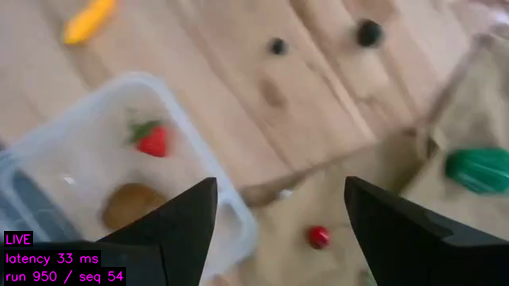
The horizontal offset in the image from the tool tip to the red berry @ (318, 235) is 4.9 cm to the right.
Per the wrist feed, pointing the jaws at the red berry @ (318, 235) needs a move down.
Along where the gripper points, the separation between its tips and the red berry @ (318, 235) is 11.8 cm.
